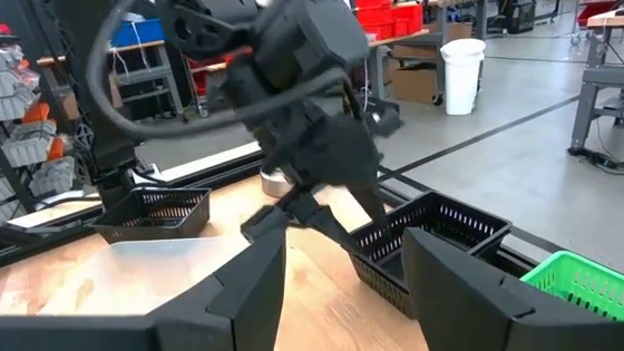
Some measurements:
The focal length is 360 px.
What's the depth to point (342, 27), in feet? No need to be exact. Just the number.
1
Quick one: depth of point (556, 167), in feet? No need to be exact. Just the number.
7
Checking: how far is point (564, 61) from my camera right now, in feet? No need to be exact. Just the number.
14
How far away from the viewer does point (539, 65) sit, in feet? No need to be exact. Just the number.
14
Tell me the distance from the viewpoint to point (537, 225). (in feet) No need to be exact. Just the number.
6
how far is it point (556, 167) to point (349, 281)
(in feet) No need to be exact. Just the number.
7
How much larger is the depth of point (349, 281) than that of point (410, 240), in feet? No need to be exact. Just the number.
1
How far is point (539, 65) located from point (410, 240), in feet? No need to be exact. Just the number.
17
